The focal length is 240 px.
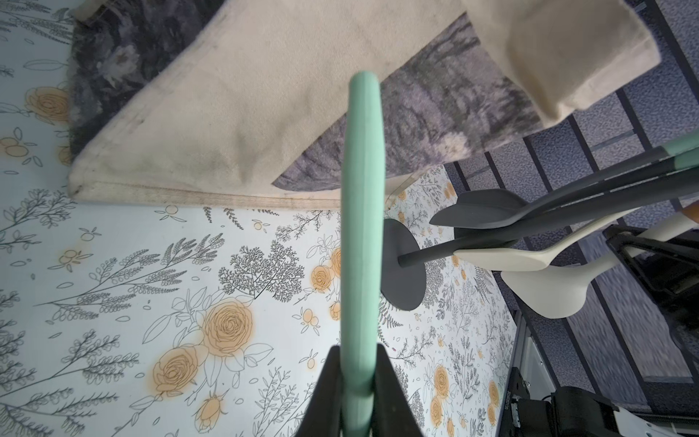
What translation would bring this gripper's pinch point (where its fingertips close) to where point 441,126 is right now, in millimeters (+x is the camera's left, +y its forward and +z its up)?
(-56, 59, 104)

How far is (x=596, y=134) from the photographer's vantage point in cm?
55.3

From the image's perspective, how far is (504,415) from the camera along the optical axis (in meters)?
0.46

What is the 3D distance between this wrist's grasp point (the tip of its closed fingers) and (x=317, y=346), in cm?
18.2

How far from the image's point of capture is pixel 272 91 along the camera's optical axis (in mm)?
161

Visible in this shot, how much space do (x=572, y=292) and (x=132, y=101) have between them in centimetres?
47.7

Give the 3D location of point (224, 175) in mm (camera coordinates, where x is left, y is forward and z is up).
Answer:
(95, 181, 29)

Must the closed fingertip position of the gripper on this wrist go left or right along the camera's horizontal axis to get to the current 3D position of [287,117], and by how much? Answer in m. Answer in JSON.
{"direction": "left", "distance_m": 0.044}

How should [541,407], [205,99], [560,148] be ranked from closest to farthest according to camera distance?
[205,99] → [541,407] → [560,148]

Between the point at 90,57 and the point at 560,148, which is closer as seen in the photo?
the point at 90,57

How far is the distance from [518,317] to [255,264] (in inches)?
30.41

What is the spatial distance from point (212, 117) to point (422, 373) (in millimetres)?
382

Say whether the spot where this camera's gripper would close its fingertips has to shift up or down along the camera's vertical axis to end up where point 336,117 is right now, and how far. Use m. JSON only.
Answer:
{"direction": "up", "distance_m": 0.112}

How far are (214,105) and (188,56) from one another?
1.39 inches

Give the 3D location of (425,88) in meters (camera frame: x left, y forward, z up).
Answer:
(-0.045, 0.153, 0.075)

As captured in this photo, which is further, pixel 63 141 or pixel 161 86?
pixel 63 141

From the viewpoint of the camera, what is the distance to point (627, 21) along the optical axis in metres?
0.11

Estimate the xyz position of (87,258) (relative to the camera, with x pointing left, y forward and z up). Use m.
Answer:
(0.178, 0.164, -0.026)

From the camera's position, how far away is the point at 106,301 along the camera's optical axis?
163mm

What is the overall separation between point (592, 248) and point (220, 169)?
31.58 inches

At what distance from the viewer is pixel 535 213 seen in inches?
10.63

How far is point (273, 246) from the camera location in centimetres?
25.8

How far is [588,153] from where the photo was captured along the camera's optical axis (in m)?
0.57

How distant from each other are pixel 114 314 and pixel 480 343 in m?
0.56

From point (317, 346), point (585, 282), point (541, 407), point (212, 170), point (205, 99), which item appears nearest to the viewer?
point (205, 99)

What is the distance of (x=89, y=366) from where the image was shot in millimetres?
149
